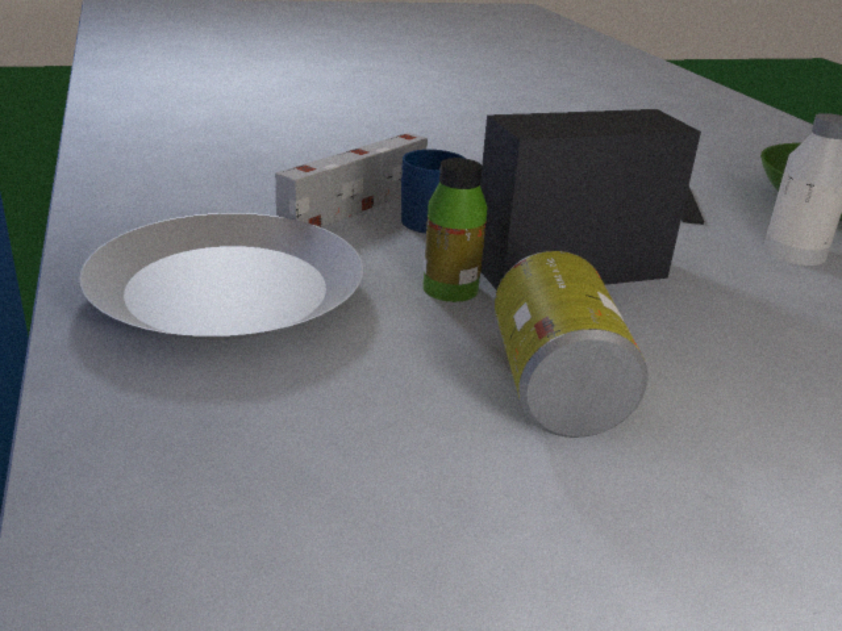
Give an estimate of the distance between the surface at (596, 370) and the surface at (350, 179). 35.7 cm
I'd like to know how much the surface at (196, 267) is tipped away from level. 0°
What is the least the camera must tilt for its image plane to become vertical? 29°
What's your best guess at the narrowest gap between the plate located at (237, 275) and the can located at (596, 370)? 10.0 cm
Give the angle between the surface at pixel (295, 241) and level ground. 34°
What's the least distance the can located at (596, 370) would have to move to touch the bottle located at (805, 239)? 25.8 cm
